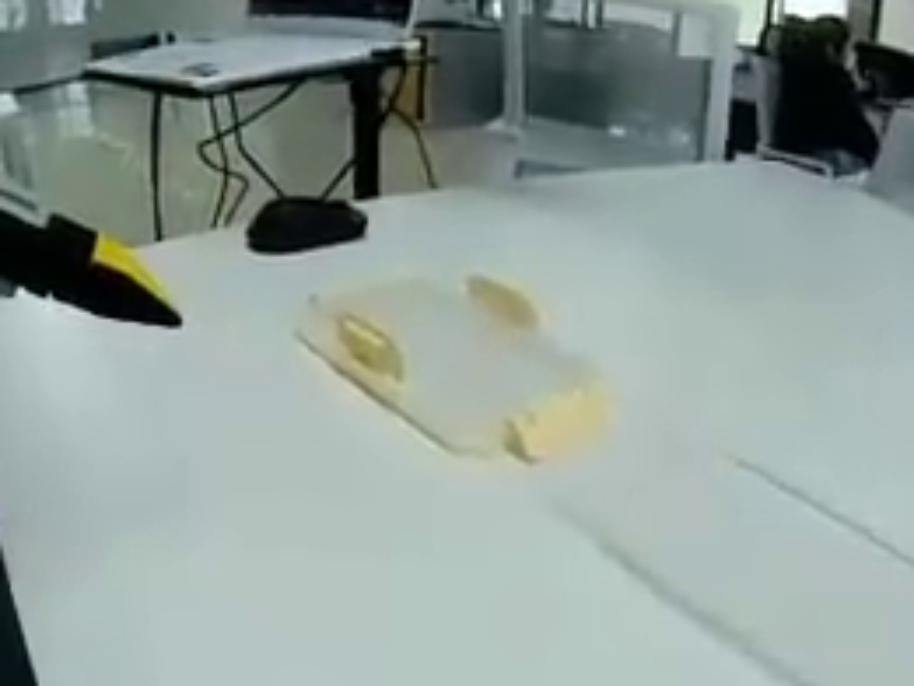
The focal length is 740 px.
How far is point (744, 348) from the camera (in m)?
0.47
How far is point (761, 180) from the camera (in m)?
0.95
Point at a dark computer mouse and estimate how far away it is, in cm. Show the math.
Location: (292, 225)
Edge pixels: (250, 225), (365, 225)
Apparent span = 365 - 250 = 115 px
True span: about 9.7 cm
Distance = focal length * true span / apparent span = 740 * 9.7 / 115 = 62.4 cm
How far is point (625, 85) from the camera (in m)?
1.27
